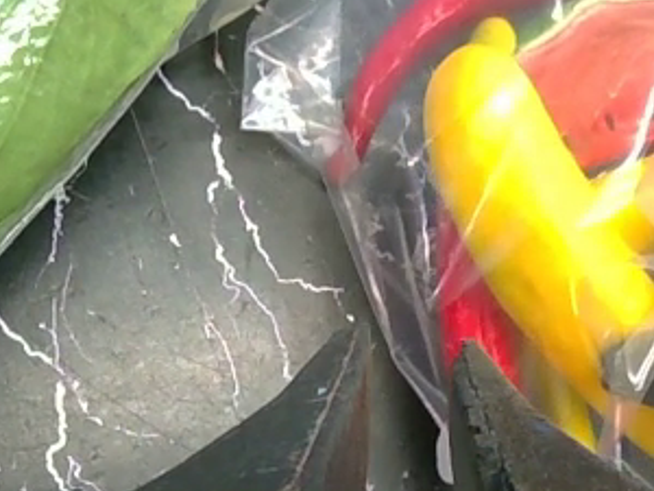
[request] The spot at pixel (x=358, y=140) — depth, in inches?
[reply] ~10.8 inches
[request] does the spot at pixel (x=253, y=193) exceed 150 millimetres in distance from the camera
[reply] yes
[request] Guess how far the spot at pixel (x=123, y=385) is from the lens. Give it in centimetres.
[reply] ~24.8 centimetres
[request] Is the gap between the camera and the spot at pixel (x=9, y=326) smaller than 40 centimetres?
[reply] yes
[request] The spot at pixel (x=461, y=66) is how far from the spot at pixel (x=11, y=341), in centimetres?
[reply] ~14.5 centimetres
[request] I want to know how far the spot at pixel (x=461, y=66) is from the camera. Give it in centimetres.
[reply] ~23.2 centimetres
